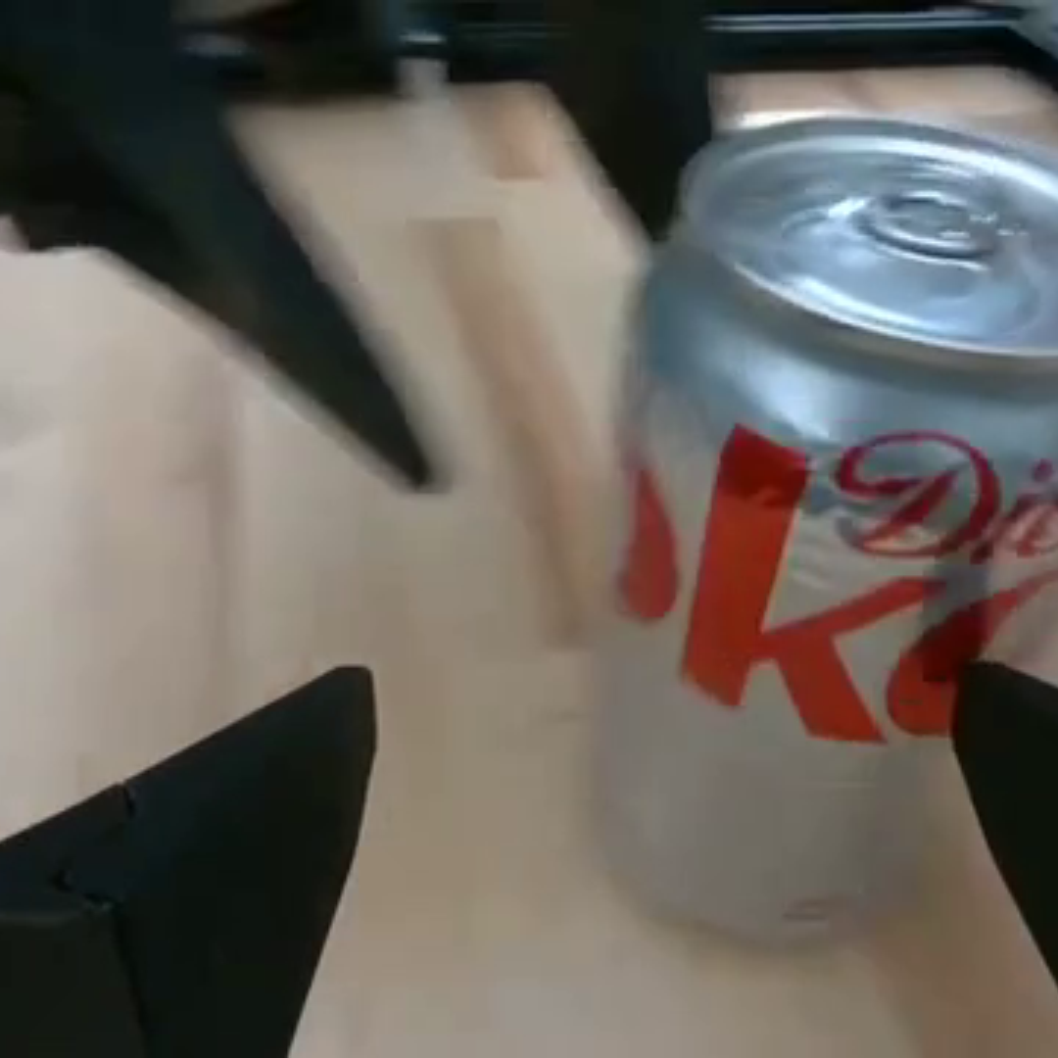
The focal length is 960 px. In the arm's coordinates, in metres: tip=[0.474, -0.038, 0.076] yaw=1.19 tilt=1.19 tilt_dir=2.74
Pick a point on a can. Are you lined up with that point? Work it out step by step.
Can: pixel (874, 504)
Going straight down, the gripper lands at: (627, 988)
Error right in the picture ≈ 0.016 m
Error up in the picture ≈ 0.002 m
Picture right, in the arm's axes = (cos(yaw), sin(yaw)) = (cos(1.19), sin(1.19)) = (0.372, 0.928)
Picture up, in the arm's axes = (-sin(yaw), cos(yaw)) = (-0.928, 0.372)
Move = error right · picture right + error up · picture up = 0.016 · (0.372, 0.928) + 0.002 · (-0.928, 0.372) = (0.004, 0.016) m
Goal = tip + move = (0.474, -0.038) + (0.004, 0.016) = (0.478, -0.022) m
Distance to move = √(0.004² + 0.016²) = 0.016 m
Lined up (within 0.02 m)? 0.016 < 0.02, so yes
